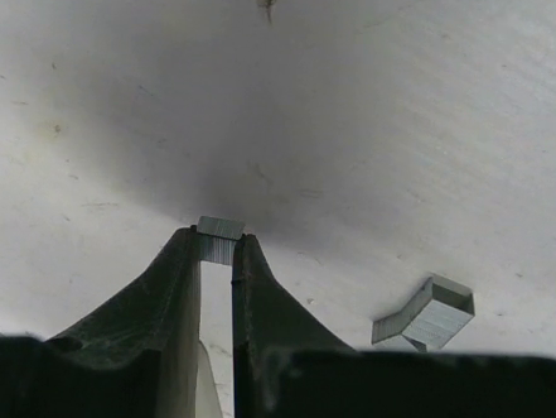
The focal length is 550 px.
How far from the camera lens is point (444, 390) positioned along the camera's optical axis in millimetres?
33

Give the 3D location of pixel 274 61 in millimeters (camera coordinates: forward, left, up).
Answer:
(120, 1, 33)

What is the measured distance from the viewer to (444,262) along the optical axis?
0.148 meters

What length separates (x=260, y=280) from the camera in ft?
0.347

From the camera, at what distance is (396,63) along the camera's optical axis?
0.378 ft

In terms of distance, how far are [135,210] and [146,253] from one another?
0.057 feet

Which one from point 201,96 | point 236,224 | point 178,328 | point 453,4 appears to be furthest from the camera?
point 236,224

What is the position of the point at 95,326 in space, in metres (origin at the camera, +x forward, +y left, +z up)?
(0.081, 0.028, -0.018)

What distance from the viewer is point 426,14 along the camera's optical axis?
10.8 centimetres

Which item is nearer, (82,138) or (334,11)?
(334,11)

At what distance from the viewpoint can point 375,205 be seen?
0.140 meters

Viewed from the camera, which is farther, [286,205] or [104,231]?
[104,231]

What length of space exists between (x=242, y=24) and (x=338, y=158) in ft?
0.129

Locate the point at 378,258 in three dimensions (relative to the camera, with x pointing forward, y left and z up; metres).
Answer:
(0.152, -0.027, -0.013)

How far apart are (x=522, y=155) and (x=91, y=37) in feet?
0.335

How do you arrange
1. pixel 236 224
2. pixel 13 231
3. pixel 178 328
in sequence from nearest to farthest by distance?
pixel 178 328 → pixel 236 224 → pixel 13 231

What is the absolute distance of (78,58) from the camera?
0.129 metres

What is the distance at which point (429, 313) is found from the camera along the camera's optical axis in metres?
0.151

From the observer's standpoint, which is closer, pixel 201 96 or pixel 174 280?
pixel 174 280

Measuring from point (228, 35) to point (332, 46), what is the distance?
2.3 centimetres

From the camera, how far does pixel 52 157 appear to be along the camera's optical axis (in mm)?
152

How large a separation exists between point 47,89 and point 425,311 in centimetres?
11.6

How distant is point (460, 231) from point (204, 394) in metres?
0.115
